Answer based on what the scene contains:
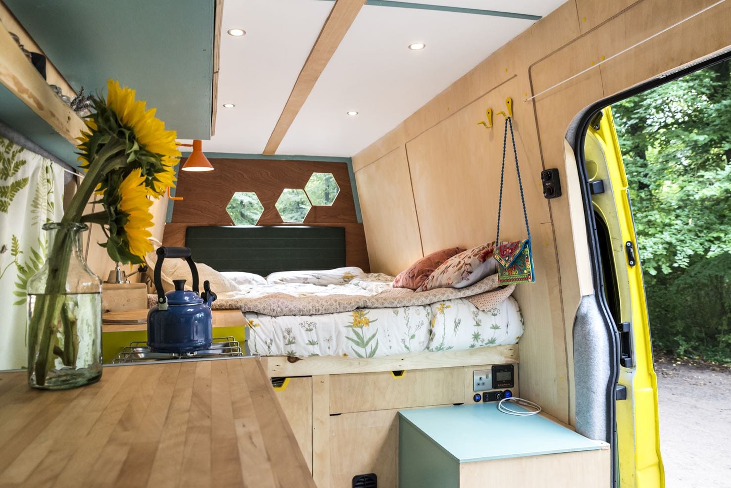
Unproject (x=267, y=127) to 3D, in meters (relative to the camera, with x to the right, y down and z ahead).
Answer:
(-0.81, -0.96, 4.37)

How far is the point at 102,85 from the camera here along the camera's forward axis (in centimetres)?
165

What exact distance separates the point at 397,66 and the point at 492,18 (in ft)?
2.35

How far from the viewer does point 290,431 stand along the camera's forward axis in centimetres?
66

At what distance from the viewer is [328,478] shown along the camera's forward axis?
260 centimetres

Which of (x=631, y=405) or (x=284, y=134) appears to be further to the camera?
(x=284, y=134)

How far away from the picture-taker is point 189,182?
5.41 meters

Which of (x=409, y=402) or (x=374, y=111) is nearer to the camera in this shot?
(x=409, y=402)

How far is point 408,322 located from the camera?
2.67 m

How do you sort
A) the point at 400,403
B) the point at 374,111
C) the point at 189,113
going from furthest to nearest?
the point at 374,111
the point at 400,403
the point at 189,113

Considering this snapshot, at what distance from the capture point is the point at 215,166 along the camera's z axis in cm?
546

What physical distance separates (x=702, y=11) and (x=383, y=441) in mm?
2211

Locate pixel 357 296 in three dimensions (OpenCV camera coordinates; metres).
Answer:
(-0.04, 0.28, 2.81)

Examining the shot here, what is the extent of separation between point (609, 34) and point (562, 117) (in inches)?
15.7

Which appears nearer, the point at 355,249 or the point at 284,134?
the point at 284,134

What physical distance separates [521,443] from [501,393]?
0.63 m

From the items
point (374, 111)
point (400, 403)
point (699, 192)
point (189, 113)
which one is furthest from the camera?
point (699, 192)

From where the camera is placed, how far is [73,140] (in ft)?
3.88

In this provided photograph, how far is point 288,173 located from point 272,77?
252 cm

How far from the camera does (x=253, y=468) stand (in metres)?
0.54

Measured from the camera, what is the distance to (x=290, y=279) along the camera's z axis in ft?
16.1

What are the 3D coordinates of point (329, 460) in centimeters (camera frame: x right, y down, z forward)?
(-18, 106, 261)

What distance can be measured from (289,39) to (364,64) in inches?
19.5
